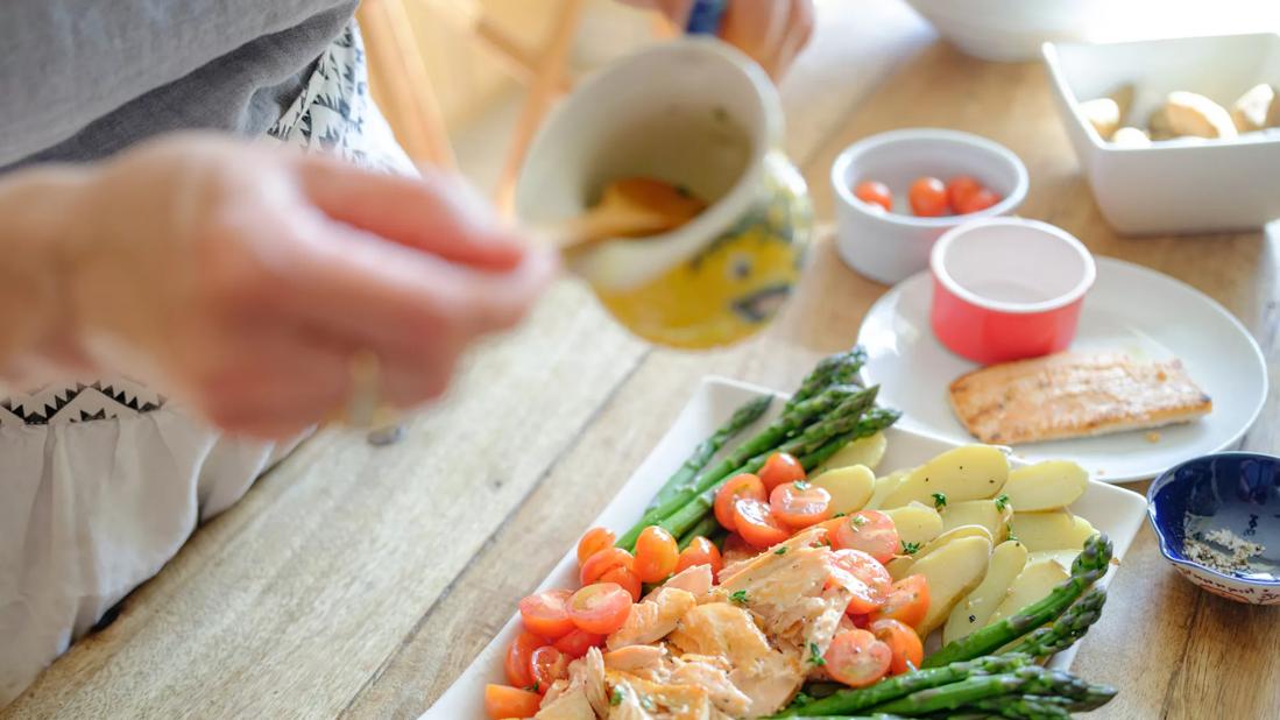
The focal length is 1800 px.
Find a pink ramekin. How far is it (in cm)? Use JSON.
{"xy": [1008, 288], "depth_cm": 104.2}
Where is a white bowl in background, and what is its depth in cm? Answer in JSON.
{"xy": [897, 169], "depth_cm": 112.2}
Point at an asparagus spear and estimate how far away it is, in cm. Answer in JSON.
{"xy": [907, 684], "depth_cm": 79.2}
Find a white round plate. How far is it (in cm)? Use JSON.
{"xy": [1103, 326], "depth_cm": 103.0}
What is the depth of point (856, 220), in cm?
106.8
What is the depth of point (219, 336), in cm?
59.3
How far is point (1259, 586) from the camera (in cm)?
82.8
